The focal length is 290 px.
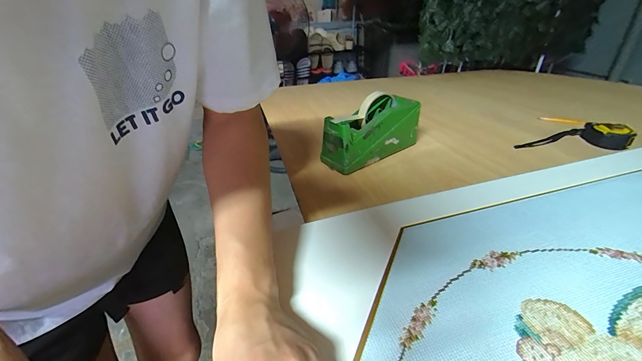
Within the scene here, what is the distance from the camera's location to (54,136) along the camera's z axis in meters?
0.193

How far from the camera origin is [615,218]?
38.6 centimetres

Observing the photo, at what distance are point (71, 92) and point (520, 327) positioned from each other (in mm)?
405

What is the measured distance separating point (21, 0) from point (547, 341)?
1.439 ft

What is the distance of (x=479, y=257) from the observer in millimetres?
344

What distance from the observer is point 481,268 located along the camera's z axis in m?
0.330

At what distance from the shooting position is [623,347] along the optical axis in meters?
0.250

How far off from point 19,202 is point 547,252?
48.6 centimetres

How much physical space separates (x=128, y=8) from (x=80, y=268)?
0.232m

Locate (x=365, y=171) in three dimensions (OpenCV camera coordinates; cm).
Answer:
(8.2, -1.6, 53.9)

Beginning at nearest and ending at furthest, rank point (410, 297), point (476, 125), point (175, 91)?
point (175, 91) → point (410, 297) → point (476, 125)

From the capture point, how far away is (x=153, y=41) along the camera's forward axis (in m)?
0.232

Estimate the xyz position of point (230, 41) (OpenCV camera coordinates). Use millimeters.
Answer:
(-82, -126, 268)

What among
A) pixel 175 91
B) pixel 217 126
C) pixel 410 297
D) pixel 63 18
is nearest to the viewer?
pixel 63 18

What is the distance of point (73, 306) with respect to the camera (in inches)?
14.81

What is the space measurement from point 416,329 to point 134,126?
317 mm

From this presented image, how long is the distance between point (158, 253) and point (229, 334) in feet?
1.149

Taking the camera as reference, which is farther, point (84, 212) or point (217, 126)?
point (217, 126)

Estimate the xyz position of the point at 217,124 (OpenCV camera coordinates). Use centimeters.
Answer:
(-12.3, -6.7, 34.9)

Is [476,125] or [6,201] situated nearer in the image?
[6,201]

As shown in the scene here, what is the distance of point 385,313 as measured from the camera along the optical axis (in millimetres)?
290

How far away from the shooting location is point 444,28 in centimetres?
130.6

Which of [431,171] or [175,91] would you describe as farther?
[431,171]
